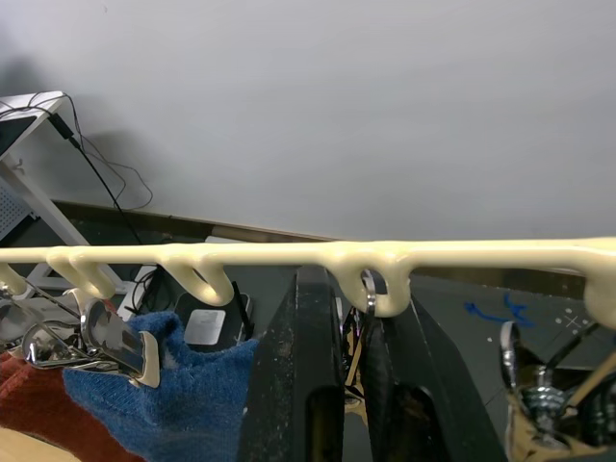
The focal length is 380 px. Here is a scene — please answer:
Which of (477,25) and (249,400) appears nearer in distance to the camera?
(249,400)

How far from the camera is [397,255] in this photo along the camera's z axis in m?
0.069

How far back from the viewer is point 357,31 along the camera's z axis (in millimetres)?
705

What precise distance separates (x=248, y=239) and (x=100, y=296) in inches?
45.65

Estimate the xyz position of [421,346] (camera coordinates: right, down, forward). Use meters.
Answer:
(0.020, 0.021, 0.068)

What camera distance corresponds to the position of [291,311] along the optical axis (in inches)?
2.98

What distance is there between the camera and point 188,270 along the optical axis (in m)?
0.085

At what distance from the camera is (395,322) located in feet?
0.237

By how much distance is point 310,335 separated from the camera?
0.222 ft

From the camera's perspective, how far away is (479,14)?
629 millimetres

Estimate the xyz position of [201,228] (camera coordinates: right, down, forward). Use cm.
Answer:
(-37.5, -0.6, 129.9)

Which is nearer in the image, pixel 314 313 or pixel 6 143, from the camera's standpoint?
pixel 314 313

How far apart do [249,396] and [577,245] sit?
0.196 ft

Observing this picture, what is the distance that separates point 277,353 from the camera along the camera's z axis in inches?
2.64

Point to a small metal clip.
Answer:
[372, 289]

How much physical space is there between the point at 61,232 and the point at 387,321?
44.94 inches

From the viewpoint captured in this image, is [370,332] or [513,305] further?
[513,305]

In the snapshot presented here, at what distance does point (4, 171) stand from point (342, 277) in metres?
1.104
